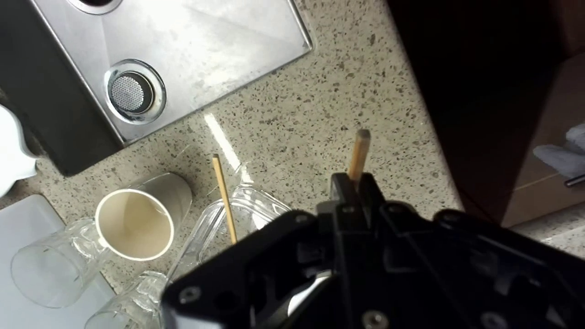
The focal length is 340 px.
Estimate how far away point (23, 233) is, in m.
0.443
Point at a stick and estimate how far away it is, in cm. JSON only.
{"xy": [228, 209], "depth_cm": 36.5}
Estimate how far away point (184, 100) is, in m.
0.578
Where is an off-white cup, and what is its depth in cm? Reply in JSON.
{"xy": [140, 211], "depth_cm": 43.8}
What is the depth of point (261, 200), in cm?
45.2
